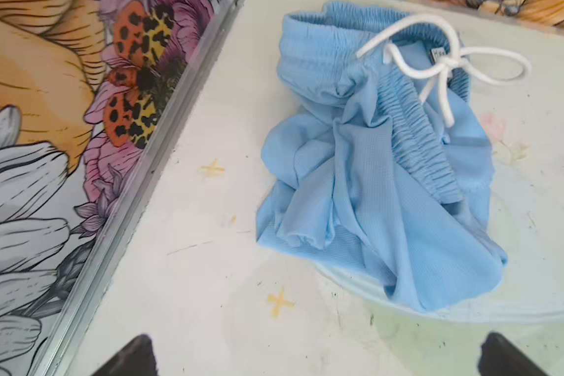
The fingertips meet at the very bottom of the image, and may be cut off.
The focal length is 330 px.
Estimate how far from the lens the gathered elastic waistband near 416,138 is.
About 24.8 centimeters.
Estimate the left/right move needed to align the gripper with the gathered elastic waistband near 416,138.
Approximately 7.5 centimeters right.
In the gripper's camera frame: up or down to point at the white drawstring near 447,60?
It's up.
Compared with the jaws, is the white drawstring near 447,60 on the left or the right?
Right.
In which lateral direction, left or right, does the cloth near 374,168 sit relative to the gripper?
Looks like right.
